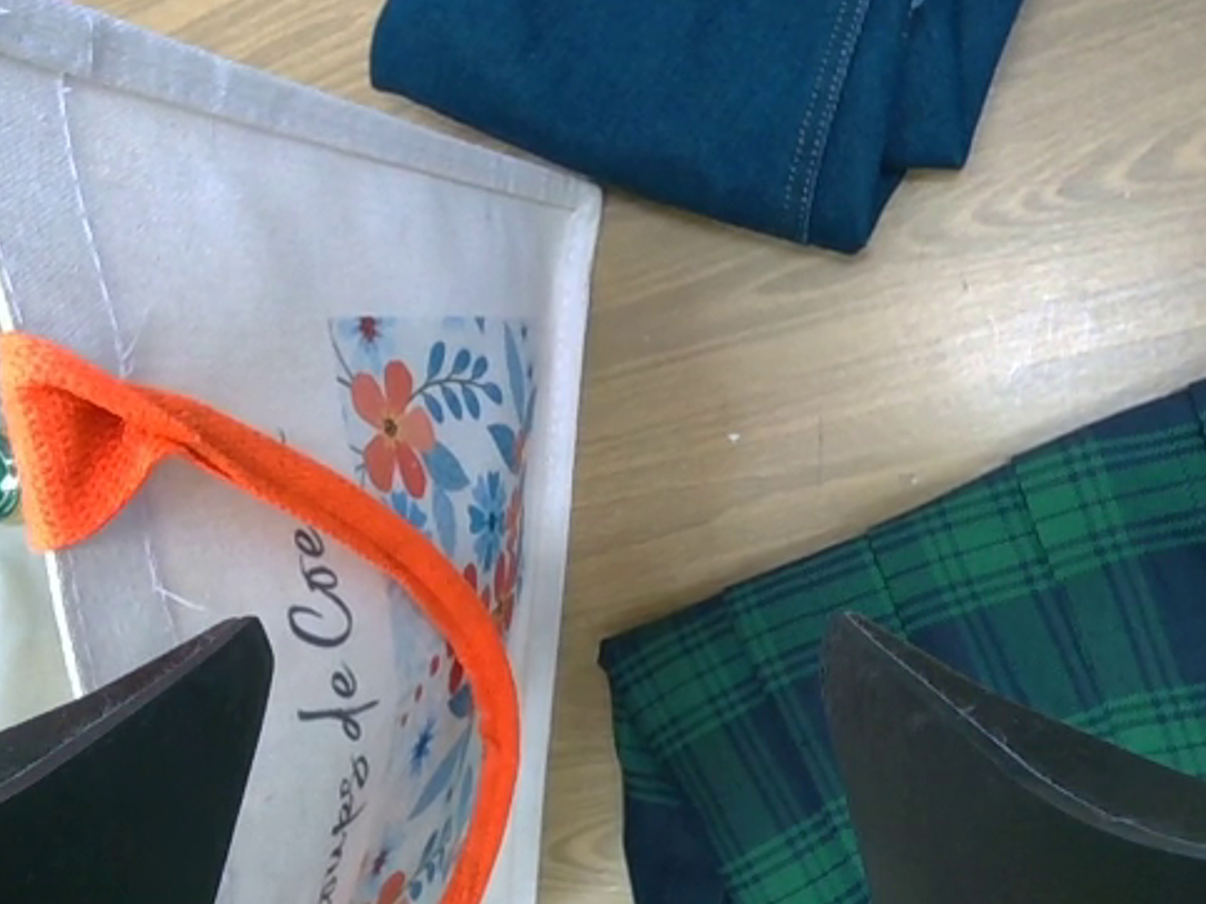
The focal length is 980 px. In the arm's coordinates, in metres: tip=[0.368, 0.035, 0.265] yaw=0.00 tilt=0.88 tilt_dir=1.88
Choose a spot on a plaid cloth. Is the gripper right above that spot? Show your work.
Plaid cloth: at (1072, 583)
Where the gripper would land: (789, 530)
Error right in the image ≈ 0.098 m
Error up in the image ≈ -0.015 m
Image right, in the arm's axes = (cos(yaw), sin(yaw)) = (cos(0.00), sin(0.00)) = (1.000, 0.000)
Image up, in the arm's axes = (-sin(yaw), cos(yaw)) = (0.000, 1.000)
Move = error right × image right + error up × image up = 0.098 × (1.000, 0.000) + (-0.015) × (0.000, 1.000) = (0.098, -0.015) m
New position = tip + move = (0.368, 0.035) + (0.098, -0.015) = (0.466, 0.020) m
Length of the move = √(0.098² + (-0.015)²) = 0.099 m
Lined up (within 0.02 m)? 0.099 ≥ 0.02, so no
